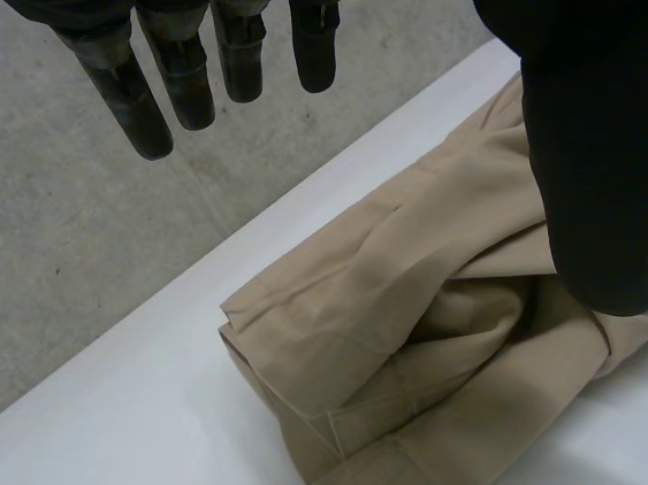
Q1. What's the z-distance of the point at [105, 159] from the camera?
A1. 593mm.

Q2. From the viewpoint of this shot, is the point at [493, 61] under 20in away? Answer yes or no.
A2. No.

